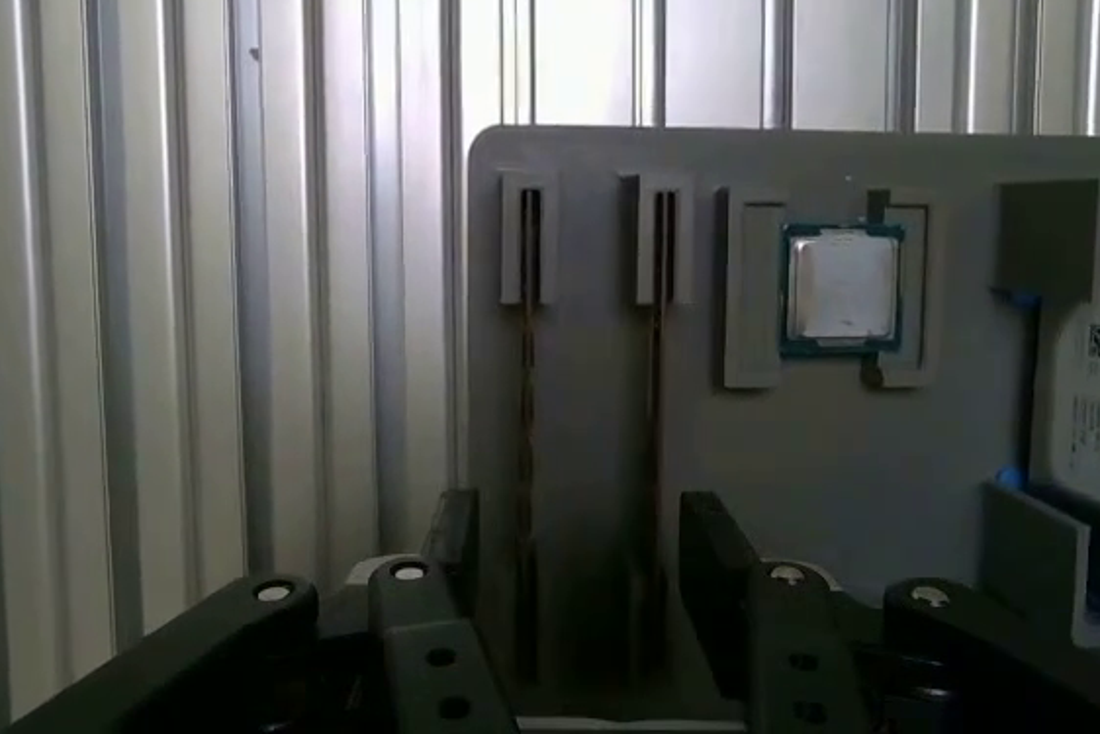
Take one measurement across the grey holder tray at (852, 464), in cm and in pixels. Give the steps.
Actual size ≈ 16.9 cm
Opposite edges: (471, 418), (1019, 432)
Size in the image = √((1019 − 471)² + (432 − 418)²) = 548 px
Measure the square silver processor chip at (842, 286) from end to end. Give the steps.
Actual size ≈ 3.3 cm
Opposite edges: (841, 346), (843, 230)
Size in the image = √((843 − 841)² + (346 − 230)²) = 116 px
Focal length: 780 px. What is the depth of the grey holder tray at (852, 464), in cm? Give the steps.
Depth = focal length × actual size ÷ size in the image = 780 × 16.9 ÷ 548 = 24.1 cm
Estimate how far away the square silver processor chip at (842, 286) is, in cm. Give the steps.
Depth = focal length × actual size ÷ size in the image = 780 × 3.3 ÷ 116 = 22.2 cm
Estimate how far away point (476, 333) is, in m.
0.22
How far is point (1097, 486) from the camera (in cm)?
20.8
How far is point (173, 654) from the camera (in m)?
0.09
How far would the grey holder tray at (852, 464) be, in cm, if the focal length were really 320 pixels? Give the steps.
Depth = focal length × actual size ÷ size in the image = 320 × 16.9 ÷ 548 = 9.9 cm
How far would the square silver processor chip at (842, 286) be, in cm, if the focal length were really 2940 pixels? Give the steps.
Depth = focal length × actual size ÷ size in the image = 2940 × 3.3 ÷ 116 = 83.6 cm
